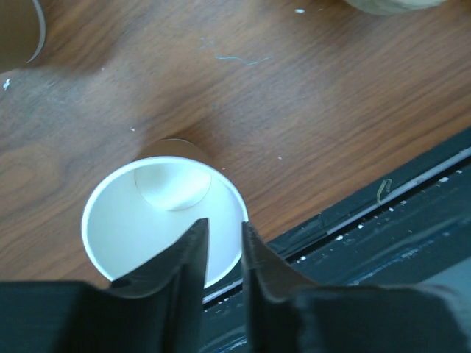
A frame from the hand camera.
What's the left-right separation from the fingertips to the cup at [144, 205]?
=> Left: 6.9 cm.
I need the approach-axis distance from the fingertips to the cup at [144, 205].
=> 5.8 cm.
